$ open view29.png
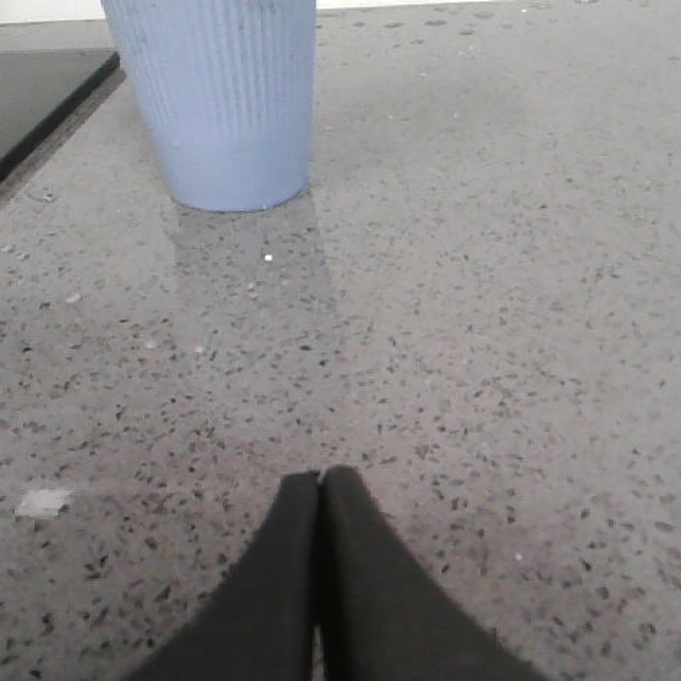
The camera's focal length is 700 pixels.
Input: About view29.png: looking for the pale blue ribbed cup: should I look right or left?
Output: Left.
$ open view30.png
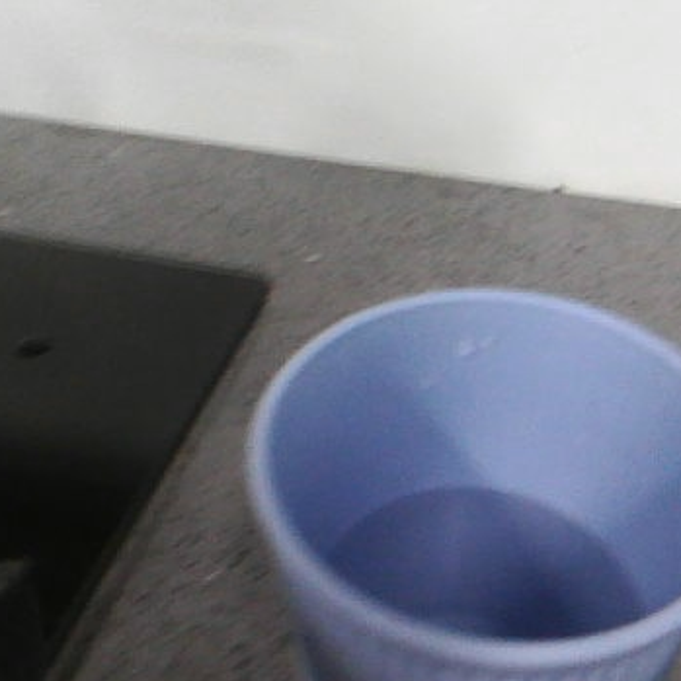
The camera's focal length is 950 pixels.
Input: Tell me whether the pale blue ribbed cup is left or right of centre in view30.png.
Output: Right.
